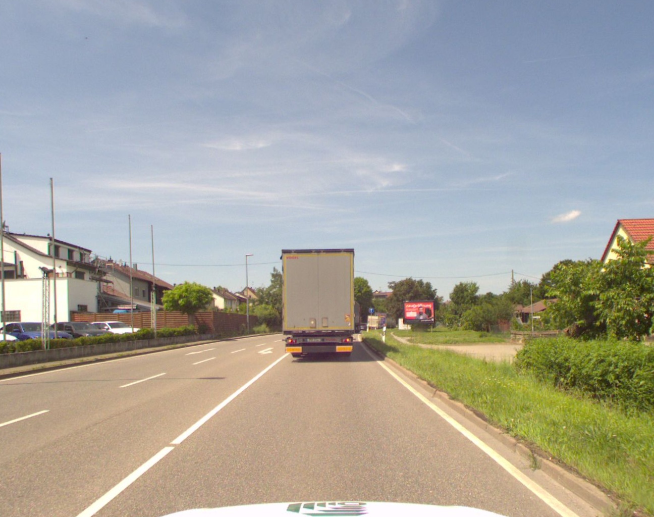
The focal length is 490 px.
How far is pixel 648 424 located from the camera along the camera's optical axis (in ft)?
21.2

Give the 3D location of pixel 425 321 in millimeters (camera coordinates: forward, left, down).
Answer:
(60087, -12087, 7850)

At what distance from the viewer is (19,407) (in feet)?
28.3

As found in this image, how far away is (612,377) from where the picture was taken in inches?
363

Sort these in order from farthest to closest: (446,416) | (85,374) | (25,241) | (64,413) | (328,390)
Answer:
(25,241)
(85,374)
(328,390)
(64,413)
(446,416)

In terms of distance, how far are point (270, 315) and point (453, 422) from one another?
52298 millimetres

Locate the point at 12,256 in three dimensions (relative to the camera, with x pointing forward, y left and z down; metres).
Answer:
(42.96, 27.68, -0.04)

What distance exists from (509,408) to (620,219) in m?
38.9

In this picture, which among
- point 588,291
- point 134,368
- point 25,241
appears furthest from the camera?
point 25,241

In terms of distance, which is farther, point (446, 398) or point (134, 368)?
point (134, 368)

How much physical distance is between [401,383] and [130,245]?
20.4m

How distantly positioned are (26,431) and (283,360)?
464 inches

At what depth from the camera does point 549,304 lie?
570 inches

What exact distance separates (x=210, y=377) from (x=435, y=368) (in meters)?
5.96

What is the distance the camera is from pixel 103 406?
8.44 metres

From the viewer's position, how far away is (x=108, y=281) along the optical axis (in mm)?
51840

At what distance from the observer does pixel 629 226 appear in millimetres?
38527

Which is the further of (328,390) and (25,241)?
(25,241)

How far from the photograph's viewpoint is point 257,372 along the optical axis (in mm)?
14177

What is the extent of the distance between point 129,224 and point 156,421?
2195cm

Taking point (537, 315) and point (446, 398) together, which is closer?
point (446, 398)

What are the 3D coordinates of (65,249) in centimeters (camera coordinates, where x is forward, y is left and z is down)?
(4741, 2532, -76)

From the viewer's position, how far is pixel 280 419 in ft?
23.7
